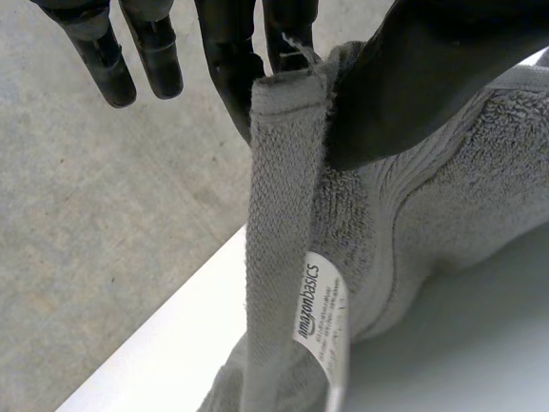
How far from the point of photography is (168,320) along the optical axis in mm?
651

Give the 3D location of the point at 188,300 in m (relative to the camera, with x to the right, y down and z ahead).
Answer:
(-0.155, 0.170, 0.676)

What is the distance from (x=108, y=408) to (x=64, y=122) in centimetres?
47.2

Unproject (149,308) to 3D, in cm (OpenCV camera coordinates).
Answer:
(-23.8, 19.6, 71.4)

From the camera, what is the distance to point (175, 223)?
75.3 centimetres

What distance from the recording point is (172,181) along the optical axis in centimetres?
75.4

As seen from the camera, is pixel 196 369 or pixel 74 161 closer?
pixel 196 369

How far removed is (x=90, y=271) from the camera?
0.665 m

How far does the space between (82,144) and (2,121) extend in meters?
0.120

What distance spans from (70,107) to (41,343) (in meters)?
0.405

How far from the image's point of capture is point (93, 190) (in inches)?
26.55

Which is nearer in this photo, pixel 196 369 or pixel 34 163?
pixel 196 369

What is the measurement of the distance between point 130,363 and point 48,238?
0.253m

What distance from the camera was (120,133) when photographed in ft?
2.313

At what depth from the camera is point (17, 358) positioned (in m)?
0.602

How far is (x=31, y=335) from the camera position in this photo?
2.013 feet

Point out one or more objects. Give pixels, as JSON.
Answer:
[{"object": "white label", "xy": [321, 314]}]

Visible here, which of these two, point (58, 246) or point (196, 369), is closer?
point (196, 369)
